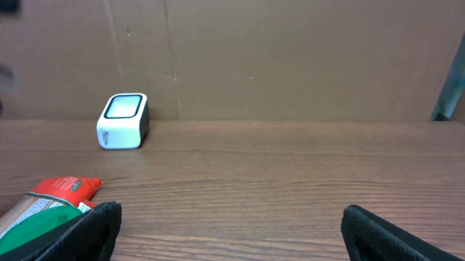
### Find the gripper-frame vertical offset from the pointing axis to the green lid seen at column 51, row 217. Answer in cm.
10.1 centimetres down

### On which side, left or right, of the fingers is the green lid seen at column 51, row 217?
Left

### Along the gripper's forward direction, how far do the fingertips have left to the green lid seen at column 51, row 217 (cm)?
Around 9.7 centimetres

